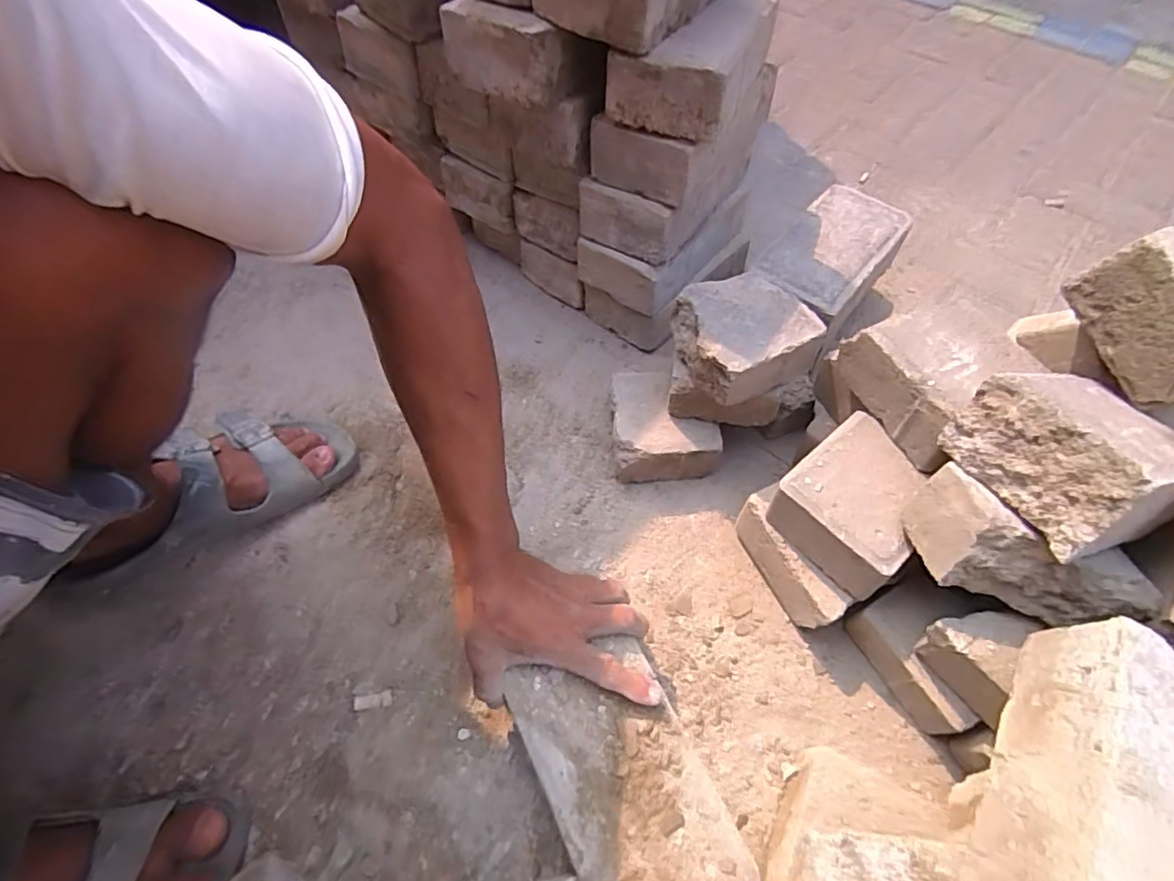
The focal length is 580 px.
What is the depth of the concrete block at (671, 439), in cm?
61.3
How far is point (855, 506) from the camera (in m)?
0.456
